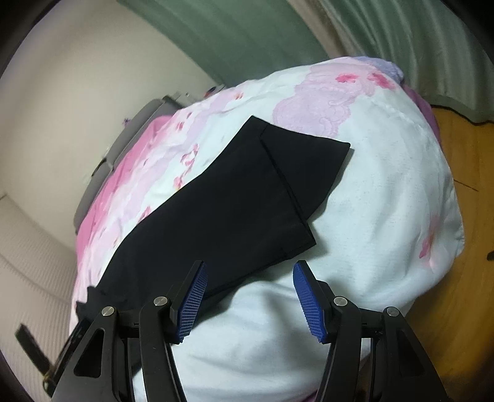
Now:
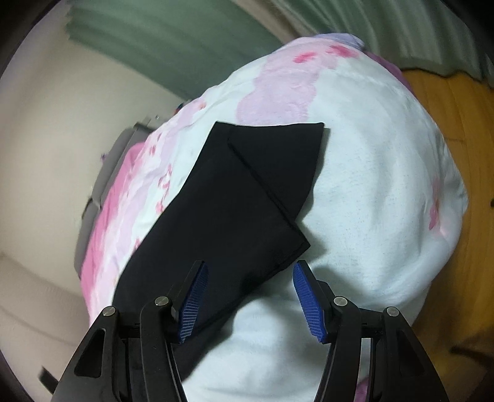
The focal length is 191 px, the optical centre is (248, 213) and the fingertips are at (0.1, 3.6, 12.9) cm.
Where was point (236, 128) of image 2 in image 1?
[270, 127]
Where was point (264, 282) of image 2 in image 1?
[268, 267]
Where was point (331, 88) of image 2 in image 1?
[364, 114]
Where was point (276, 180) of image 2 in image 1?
[298, 183]
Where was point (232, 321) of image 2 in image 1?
[231, 297]
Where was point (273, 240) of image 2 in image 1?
[284, 232]
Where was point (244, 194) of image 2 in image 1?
[267, 187]
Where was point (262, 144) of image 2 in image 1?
[292, 148]
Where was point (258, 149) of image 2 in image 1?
[287, 151]
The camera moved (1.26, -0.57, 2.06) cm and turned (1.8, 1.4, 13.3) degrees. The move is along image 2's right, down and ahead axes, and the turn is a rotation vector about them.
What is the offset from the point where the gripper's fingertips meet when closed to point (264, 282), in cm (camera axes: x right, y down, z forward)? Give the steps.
In image 1: (268, 267)
Lens distortion: too large to triangulate
Estimated depth ≈ 13.8 cm
Right of the camera ≈ 1.2 cm
Down from the camera ≈ 5.2 cm
Offset = (right, down, depth) - fingertips = (1.2, 5.2, 13.8) - (0.1, 3.6, 12.9) = (1.1, 1.6, 0.9) cm
Is that point where the fingertips would close? maybe
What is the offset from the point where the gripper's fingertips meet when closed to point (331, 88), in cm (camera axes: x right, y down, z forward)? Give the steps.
In image 1: (364, 114)
Lens distortion: too large to triangulate
Estimated depth ≈ 14.9 cm
Right of the camera ≈ 8.4 cm
Down from the camera ≈ -12.5 cm
Offset = (right, down, depth) - fingertips = (8.4, -12.5, 14.9) - (0.1, 3.6, 12.9) = (8.3, -16.1, 2.0) cm
Is that point where the fingertips would close? no
